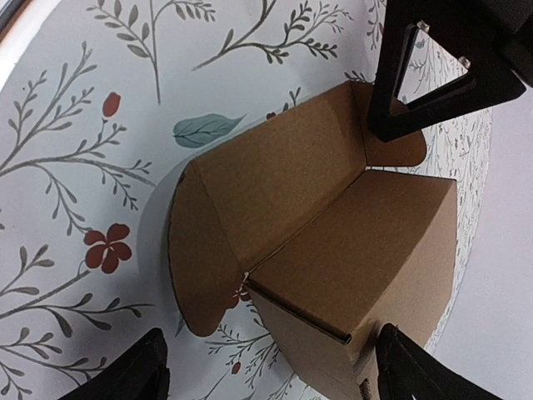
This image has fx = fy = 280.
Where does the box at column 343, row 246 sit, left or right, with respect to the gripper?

Right for the box at column 343, row 246.

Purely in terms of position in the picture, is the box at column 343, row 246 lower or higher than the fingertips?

In the picture, the box at column 343, row 246 appears higher than the fingertips.

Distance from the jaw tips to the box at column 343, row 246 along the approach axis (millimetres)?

Roughly 37 mm ahead of the tips.

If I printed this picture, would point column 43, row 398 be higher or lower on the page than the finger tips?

In the picture, point column 43, row 398 appears lower than the finger tips.

